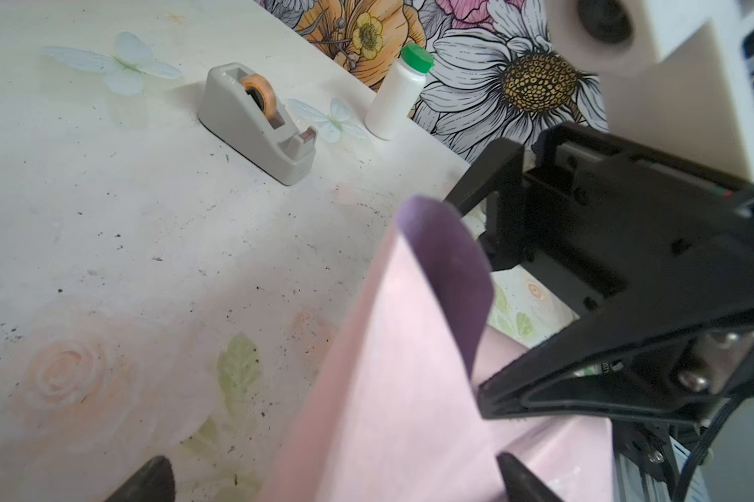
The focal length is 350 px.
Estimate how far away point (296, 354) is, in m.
0.25
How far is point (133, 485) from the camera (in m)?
0.08
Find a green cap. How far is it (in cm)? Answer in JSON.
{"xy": [417, 58], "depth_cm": 42.9}
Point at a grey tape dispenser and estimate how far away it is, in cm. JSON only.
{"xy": [259, 124], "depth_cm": 32.9}
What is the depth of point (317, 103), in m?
0.48
